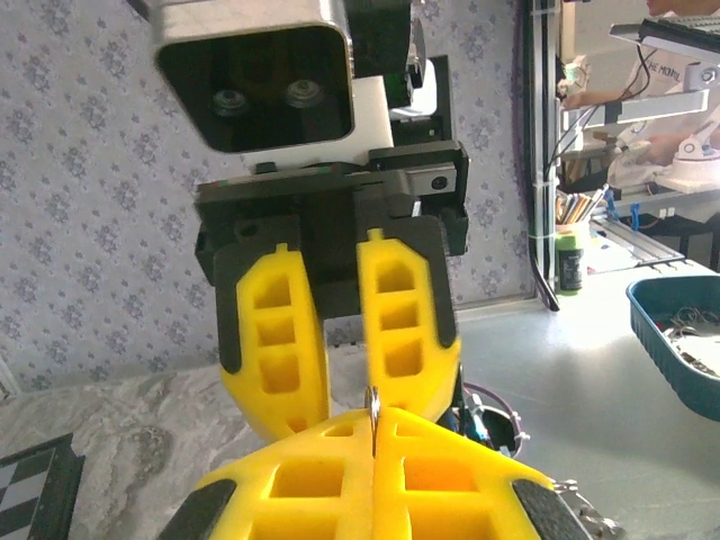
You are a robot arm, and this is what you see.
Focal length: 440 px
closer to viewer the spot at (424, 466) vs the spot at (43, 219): the spot at (424, 466)
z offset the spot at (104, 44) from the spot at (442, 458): 56 cm
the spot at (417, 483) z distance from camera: 7 cm
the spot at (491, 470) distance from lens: 7 cm
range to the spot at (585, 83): 65 cm
